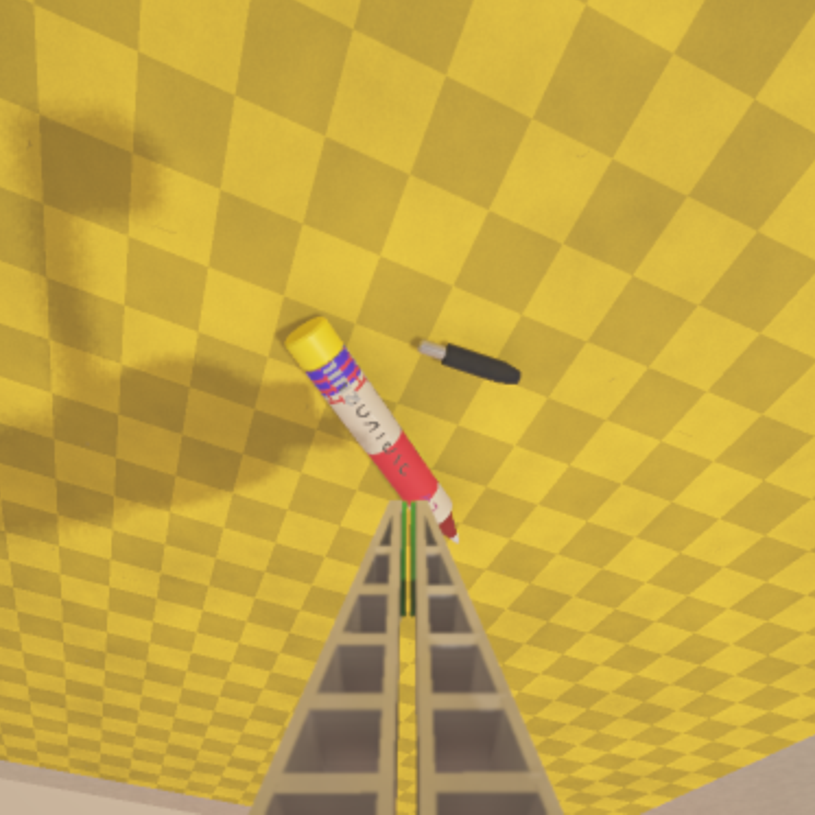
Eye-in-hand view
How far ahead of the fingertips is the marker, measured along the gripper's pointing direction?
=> Moving straight along its axis, the tool tip reaches the level of the marker after 6.6 cm.
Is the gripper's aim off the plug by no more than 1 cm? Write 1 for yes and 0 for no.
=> 0
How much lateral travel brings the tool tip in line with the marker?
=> Compared with the fingertips, the marker sits off to the side by 1.7 cm left.
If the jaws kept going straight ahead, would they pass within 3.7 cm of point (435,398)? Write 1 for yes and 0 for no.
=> 1
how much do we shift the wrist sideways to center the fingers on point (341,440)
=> The side offset from the fingertips to point (341,440) works out to 3.2 cm left.
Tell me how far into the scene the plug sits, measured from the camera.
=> The scene depth at the plug is 17.9 cm.
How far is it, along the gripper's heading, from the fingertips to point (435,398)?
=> The forward distance from the fingertips along the approach axis to point (435,398) is 8.2 cm.
